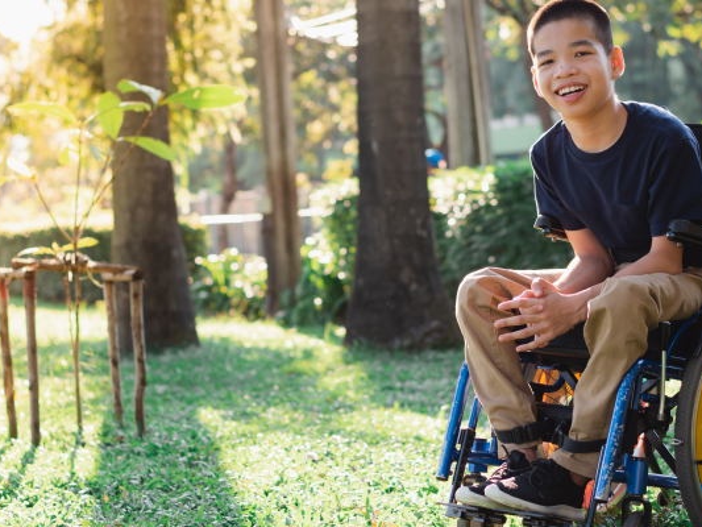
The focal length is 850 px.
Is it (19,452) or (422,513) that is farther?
(19,452)

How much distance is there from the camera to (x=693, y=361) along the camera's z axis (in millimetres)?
2471

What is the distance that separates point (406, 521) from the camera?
2.98 meters

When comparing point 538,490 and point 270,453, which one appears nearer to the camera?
point 538,490

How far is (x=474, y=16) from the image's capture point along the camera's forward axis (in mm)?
10925

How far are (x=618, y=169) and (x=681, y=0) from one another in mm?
15411

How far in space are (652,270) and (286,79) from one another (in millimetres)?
8550

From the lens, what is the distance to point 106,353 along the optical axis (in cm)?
764

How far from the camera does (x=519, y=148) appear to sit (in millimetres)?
58147

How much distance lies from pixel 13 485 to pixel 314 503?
1.27 m

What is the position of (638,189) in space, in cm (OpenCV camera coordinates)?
(94, -24, 275)

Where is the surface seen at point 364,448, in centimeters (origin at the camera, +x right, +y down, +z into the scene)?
(6, 89, 409)

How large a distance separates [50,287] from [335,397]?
11.5 metres

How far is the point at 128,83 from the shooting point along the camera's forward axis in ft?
12.5

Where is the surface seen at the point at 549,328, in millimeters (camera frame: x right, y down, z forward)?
(606, 199, 2571)

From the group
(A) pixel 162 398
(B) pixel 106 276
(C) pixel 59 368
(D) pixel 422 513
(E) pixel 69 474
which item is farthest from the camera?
(C) pixel 59 368

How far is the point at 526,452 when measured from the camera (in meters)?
2.66

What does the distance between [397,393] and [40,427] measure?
2.30 m

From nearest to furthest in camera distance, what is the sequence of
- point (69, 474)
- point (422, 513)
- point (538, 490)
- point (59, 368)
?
1. point (538, 490)
2. point (422, 513)
3. point (69, 474)
4. point (59, 368)

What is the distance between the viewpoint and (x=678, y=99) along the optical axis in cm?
3589

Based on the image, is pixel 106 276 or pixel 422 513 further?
pixel 106 276

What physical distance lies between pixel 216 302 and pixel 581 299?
963cm

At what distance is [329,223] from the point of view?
9.77 metres
